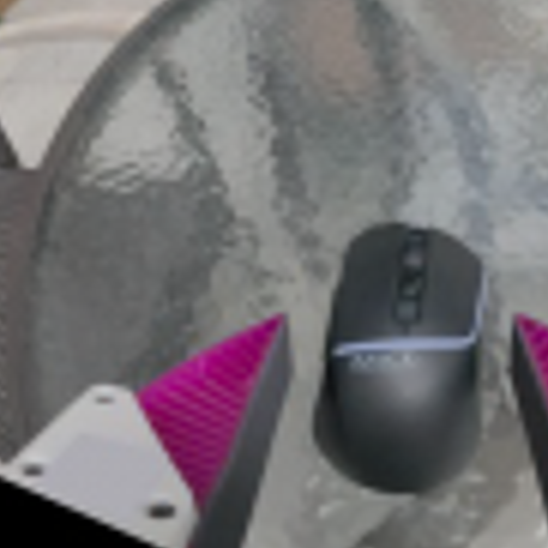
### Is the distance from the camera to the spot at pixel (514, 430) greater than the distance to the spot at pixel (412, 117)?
no

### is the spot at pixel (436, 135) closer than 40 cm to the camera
yes

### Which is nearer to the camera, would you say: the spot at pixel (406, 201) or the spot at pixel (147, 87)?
It looks like the spot at pixel (406, 201) is nearer.

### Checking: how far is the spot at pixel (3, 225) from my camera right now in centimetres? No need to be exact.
About 79 cm.

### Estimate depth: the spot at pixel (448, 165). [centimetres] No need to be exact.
I'd say 26 cm.

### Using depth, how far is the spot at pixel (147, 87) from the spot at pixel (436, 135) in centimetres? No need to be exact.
Best guess: 20 cm.

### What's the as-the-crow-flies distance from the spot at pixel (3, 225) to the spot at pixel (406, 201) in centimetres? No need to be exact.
I'd say 75 cm.

